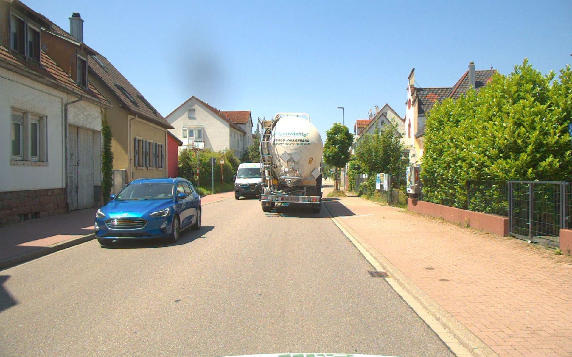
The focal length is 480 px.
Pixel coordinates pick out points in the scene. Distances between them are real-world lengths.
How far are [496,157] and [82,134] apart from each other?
1672 centimetres

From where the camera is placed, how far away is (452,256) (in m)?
8.96

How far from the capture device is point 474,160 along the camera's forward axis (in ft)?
44.5

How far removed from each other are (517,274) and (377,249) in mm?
3206

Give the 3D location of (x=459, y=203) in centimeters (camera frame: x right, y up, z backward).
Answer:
(522, -81, -1484)

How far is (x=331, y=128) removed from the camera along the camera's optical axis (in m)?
35.2

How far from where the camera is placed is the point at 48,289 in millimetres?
6821

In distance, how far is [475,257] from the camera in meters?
8.88

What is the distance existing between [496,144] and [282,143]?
8.06m

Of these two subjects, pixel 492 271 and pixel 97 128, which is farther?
pixel 97 128

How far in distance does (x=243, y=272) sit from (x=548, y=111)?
8373 mm

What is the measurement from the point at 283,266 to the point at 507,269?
366 centimetres

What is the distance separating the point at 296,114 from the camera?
61.5ft

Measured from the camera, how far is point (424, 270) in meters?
7.82

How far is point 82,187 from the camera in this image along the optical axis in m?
20.9

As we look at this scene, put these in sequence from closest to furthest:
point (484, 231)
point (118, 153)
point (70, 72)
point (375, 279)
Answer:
point (375, 279) → point (484, 231) → point (70, 72) → point (118, 153)

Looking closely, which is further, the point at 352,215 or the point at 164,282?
the point at 352,215

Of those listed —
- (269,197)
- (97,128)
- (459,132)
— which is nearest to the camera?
(459,132)

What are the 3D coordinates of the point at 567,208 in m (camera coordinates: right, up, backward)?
(5.13, -0.58, -8.92)

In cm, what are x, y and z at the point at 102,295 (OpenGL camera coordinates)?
(-248, -150, -633)

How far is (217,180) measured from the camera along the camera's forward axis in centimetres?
4436

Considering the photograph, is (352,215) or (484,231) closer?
(484,231)

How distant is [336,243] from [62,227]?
323 inches
